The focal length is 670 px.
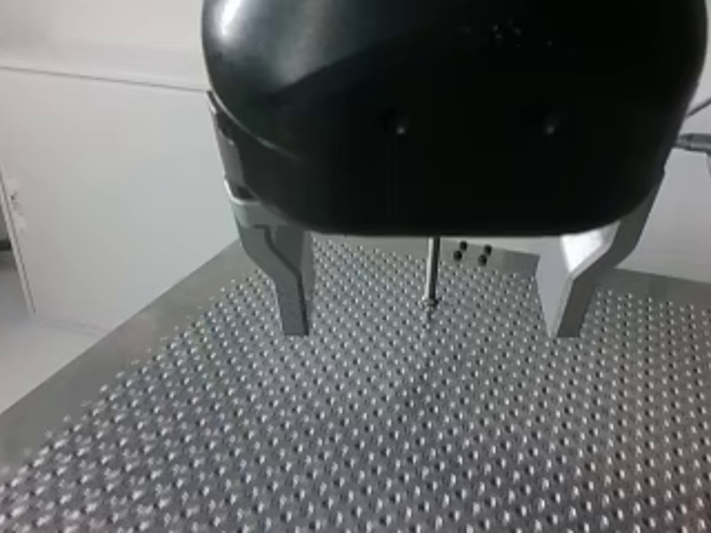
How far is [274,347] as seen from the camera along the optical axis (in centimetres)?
60.6

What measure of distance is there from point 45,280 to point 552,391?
5.288 ft

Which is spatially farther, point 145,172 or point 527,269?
point 145,172

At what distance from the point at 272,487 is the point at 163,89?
1.153m

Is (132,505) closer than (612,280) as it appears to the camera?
Yes

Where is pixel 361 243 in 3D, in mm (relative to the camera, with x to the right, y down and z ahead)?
(7, -28, 818)

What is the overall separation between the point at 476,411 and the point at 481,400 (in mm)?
15

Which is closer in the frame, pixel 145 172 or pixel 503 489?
pixel 503 489

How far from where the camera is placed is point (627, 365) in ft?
1.948

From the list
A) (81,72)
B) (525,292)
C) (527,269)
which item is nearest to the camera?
(525,292)

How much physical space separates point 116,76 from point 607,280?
1.140m

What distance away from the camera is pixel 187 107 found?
1.428 metres

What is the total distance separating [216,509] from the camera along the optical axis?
1.426ft

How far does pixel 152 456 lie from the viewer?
47.9cm

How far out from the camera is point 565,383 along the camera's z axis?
0.567 metres

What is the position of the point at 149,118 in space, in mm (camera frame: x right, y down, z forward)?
(-438, -315, 1474)

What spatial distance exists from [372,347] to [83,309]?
1.433 metres

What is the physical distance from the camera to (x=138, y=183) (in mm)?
1566

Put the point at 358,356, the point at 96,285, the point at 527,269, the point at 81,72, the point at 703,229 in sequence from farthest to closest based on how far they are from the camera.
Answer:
the point at 96,285
the point at 81,72
the point at 703,229
the point at 527,269
the point at 358,356

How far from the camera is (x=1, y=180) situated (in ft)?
5.607

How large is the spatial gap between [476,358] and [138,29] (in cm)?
135.4

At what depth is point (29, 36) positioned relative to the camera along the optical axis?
172.7 cm

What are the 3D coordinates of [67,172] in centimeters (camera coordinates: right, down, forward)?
(-67.3, -22.0, 162.2)
